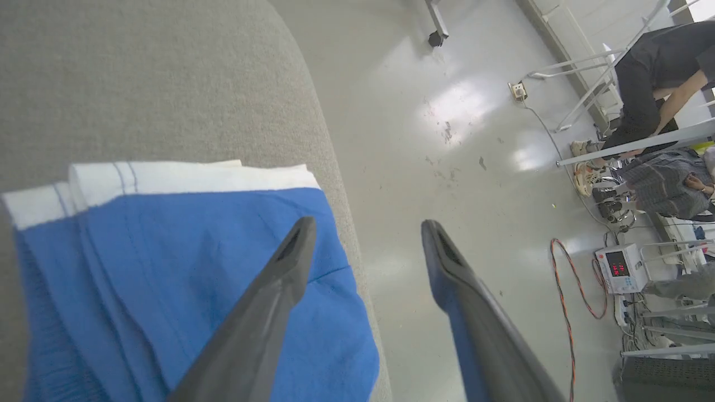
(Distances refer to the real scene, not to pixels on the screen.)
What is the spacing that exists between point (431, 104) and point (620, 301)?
172.2 centimetres

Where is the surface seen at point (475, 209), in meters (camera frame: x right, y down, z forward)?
(0.491, 0.041, 1.151)

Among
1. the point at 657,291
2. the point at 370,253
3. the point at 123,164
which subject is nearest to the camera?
the point at 123,164

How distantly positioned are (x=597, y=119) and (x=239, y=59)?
10.090 feet

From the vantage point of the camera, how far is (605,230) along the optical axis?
2.01 meters

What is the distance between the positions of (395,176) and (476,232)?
1.430ft

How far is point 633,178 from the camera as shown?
1.58 meters

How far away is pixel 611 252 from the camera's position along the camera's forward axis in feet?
5.62

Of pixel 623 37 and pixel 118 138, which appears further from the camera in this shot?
pixel 623 37

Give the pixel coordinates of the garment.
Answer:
[167,268]

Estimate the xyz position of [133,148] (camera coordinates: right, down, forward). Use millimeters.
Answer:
(-131, -30, 158)

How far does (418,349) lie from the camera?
76.3 centimetres

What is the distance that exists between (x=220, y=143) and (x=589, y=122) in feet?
10.51

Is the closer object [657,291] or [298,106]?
[298,106]

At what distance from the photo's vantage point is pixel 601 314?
1516mm

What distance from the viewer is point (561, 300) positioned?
134.0 centimetres

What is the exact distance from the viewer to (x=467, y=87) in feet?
4.92

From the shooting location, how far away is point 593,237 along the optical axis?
185.2cm
